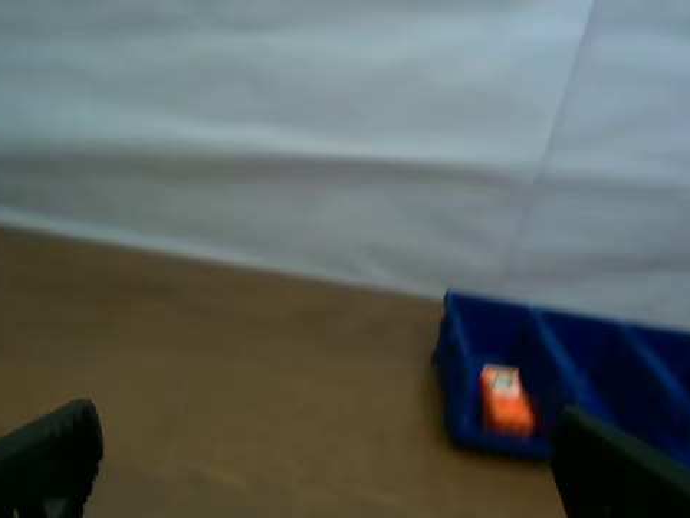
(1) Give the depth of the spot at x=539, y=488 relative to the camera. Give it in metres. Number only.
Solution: 0.409
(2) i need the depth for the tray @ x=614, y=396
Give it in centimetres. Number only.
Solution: 50.4
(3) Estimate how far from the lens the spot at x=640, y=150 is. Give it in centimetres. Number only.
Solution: 56.5
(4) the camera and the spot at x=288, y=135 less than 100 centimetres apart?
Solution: yes
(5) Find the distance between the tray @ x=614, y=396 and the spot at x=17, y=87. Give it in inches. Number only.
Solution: 31.2
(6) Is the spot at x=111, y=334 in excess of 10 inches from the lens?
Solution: yes
